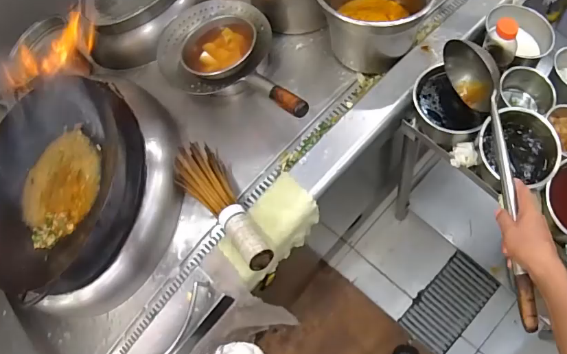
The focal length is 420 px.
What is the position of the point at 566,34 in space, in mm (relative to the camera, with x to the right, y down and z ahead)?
(1353, -765, 1667)

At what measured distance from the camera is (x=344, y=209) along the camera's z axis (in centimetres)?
131.7

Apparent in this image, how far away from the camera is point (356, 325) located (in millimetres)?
1450

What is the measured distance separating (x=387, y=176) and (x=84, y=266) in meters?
0.896

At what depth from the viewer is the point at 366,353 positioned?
1410mm

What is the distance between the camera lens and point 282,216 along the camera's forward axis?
2.512ft

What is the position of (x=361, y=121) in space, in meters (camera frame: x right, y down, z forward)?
(0.151, -0.112, 0.820)

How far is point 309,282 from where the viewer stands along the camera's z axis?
151.0 centimetres

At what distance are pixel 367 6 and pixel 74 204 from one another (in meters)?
0.745

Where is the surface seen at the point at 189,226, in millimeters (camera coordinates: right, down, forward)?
(-199, 98, 866)

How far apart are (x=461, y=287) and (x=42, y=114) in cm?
146.7

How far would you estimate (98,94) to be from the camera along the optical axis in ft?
2.496

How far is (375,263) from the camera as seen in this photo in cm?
152.8

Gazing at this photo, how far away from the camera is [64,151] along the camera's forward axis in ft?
2.778

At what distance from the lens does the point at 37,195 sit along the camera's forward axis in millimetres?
843
